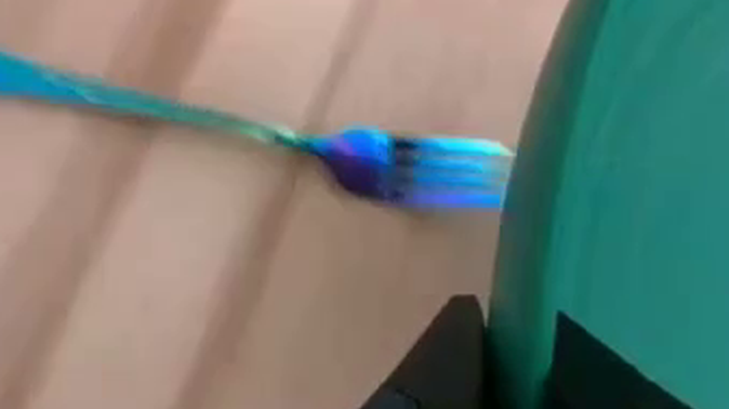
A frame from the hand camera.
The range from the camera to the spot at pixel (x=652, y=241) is 12.0 cm.
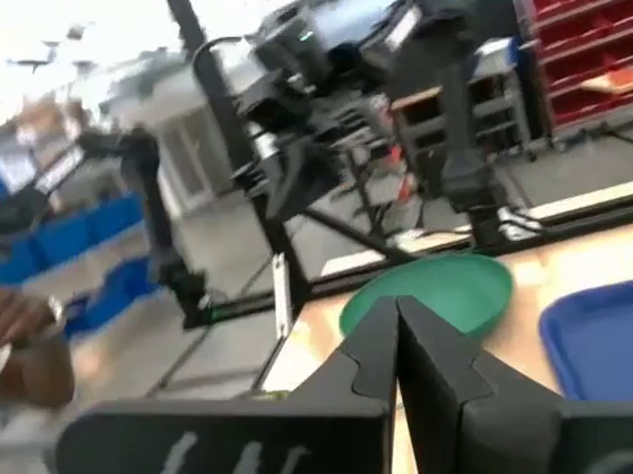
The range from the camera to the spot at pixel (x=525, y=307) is 51.6 cm.
